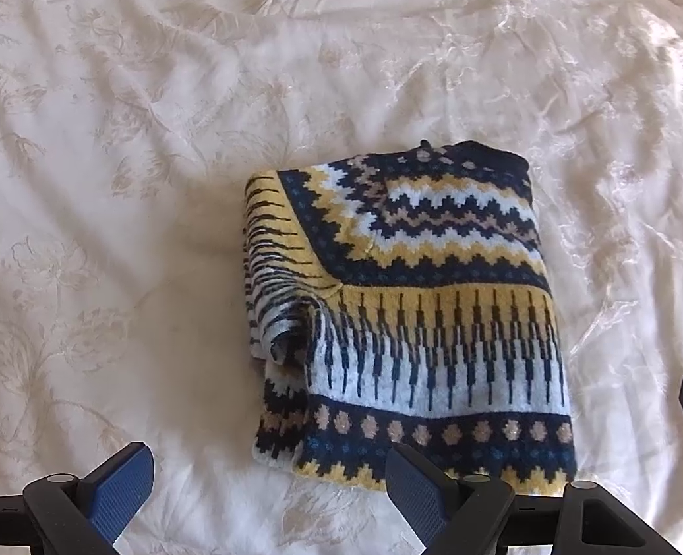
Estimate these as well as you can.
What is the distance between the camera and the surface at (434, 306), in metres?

roughly 0.307m

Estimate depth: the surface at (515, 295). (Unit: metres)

roughly 0.305m

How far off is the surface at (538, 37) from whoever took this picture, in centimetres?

roughly 56.8cm

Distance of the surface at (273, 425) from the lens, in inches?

roughly 10.3in

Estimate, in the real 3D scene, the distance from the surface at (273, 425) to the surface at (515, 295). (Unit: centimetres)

roughly 17.3cm

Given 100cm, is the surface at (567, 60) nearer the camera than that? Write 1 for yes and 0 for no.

1

